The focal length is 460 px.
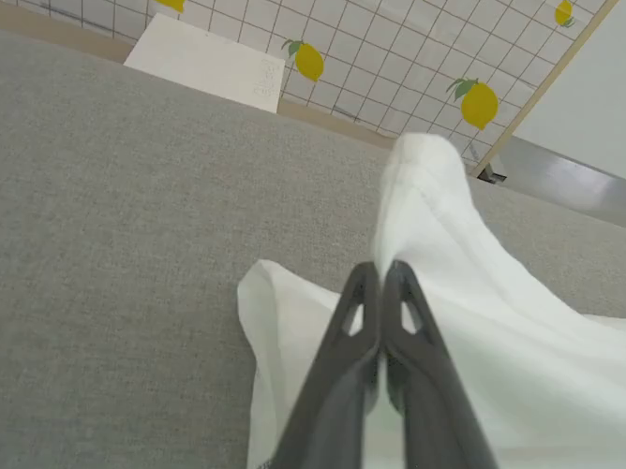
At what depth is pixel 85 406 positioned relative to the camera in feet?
0.601

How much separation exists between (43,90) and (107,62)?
0.060 metres

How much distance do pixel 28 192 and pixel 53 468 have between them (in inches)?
5.33

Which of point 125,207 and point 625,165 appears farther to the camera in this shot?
point 625,165

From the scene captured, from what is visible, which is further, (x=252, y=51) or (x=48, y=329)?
(x=252, y=51)

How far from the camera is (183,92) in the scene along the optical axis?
34.3 cm

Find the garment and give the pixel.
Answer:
[563, 364]

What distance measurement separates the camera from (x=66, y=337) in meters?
0.198

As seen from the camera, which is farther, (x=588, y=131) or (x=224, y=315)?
(x=588, y=131)

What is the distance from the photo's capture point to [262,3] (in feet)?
2.549

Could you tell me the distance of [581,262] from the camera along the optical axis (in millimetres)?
374

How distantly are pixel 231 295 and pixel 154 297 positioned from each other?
0.035m

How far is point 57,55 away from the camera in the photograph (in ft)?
1.065

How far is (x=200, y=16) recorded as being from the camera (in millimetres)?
801

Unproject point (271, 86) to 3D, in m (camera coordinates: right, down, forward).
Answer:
(-0.069, -0.247, 0.783)

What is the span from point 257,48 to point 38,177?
2.164 feet

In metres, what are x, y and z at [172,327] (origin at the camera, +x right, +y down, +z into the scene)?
(-0.063, 0.042, 0.215)

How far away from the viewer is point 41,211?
235 millimetres
